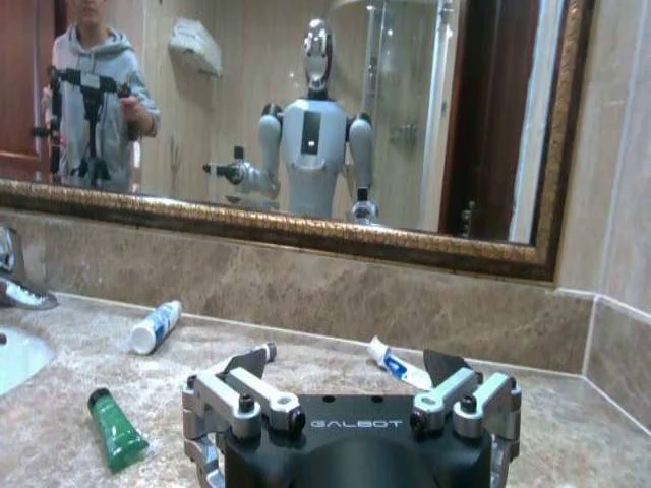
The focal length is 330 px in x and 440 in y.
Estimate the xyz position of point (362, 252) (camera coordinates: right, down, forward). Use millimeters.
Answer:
(67, 2, 647)

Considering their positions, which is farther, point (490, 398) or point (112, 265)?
point (112, 265)

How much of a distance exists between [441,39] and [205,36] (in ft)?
5.68

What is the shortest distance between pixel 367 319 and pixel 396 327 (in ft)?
0.19

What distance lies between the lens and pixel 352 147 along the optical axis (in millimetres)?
1462

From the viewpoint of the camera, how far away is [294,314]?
0.67 metres

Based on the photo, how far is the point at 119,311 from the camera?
2.162ft

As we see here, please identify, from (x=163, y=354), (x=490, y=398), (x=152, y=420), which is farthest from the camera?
(x=163, y=354)

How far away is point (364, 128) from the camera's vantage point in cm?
144.8

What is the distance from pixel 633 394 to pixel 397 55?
2.11 metres

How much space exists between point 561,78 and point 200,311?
0.76 m

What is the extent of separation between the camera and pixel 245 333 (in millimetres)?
641

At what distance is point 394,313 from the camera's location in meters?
0.65

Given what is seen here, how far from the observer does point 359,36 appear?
2.30 metres

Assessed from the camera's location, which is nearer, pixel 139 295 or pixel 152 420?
pixel 152 420

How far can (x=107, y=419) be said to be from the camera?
0.35 metres

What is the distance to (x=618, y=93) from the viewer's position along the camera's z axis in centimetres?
56.2

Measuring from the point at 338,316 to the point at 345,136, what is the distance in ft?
3.03

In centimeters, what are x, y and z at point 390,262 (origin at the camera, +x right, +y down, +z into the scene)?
(12.0, 1.7, 64.8)

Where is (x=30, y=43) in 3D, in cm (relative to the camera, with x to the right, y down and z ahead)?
(-181.2, -94.8, 200.9)

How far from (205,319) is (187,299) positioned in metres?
0.05

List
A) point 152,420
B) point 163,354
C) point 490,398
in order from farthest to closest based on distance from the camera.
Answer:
point 163,354
point 152,420
point 490,398
